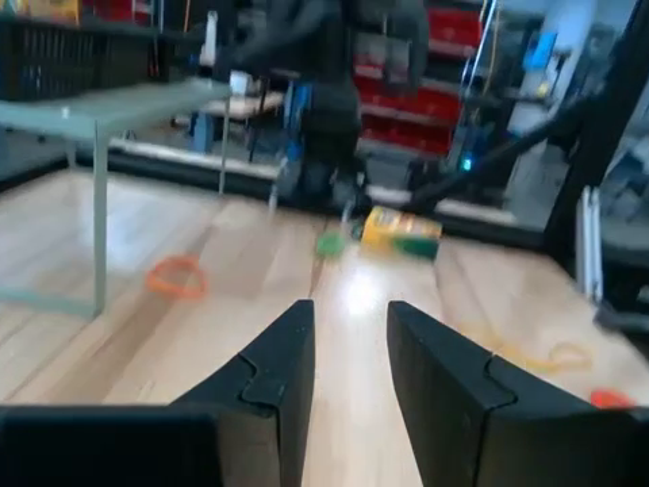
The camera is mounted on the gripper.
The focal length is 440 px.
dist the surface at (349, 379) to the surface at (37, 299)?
~25.6 cm.
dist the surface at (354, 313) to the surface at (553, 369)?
~18.1 cm.
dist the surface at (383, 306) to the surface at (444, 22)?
~368.3 cm.
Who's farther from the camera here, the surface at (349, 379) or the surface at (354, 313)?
The surface at (354, 313).
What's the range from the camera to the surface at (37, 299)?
~34.3 cm.
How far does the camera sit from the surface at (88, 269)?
~39.9 cm.
